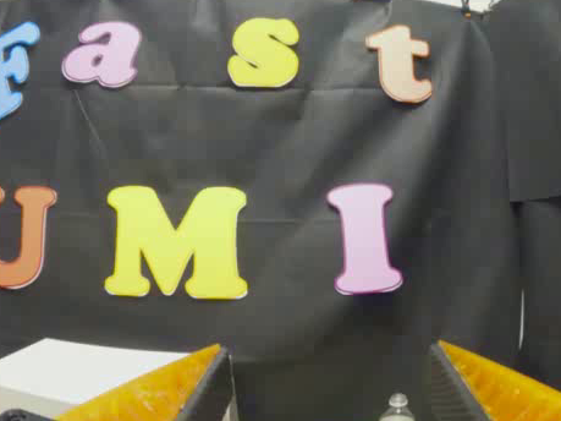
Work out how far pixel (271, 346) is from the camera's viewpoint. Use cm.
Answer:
About 88.3 cm.
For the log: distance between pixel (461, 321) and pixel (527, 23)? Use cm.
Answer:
Roughly 98.7 cm in a straight line.
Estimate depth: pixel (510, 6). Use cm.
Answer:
That's 91.3 cm.
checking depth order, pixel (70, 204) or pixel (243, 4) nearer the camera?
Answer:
Pixel (70, 204), it seems.
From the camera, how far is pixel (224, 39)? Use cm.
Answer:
The depth is 99.4 cm.
